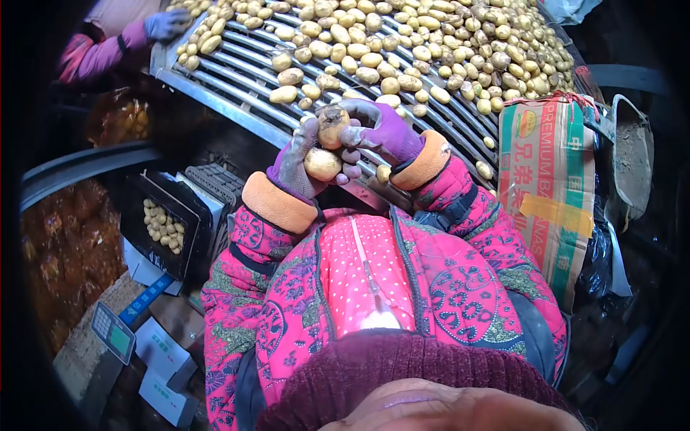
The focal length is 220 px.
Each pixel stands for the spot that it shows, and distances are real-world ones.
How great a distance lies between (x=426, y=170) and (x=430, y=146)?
1.29 inches

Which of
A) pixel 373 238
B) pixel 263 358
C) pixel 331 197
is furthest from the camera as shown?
pixel 331 197

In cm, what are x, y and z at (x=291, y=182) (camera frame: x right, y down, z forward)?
(-8.1, -4.5, 26.6)

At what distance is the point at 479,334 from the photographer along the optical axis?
0.438 ft

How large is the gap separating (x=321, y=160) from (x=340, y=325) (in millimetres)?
188

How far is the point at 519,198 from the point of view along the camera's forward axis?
1.174 feet

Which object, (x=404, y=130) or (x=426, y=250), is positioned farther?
(x=404, y=130)

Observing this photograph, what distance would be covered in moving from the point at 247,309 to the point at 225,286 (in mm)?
54

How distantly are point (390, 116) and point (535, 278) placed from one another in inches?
10.33

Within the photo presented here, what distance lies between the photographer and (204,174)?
92.6 cm

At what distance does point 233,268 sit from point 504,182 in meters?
0.551

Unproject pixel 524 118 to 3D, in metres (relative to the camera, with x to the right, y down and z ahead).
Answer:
(0.356, -0.212, 0.330)

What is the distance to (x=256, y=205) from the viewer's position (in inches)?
10.24

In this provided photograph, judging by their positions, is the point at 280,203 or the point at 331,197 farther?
the point at 331,197

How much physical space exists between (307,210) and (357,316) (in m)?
0.166

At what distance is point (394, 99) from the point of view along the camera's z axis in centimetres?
39.2

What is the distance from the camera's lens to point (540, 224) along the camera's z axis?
0.983ft

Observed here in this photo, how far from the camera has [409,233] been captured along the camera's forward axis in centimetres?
25.4

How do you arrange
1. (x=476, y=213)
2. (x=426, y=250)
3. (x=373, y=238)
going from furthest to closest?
(x=476, y=213)
(x=373, y=238)
(x=426, y=250)

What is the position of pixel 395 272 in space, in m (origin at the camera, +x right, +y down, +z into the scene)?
(0.038, 0.052, 0.206)

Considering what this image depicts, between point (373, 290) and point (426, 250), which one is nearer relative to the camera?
point (373, 290)

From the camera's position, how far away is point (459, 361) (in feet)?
0.320

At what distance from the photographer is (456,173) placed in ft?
0.929
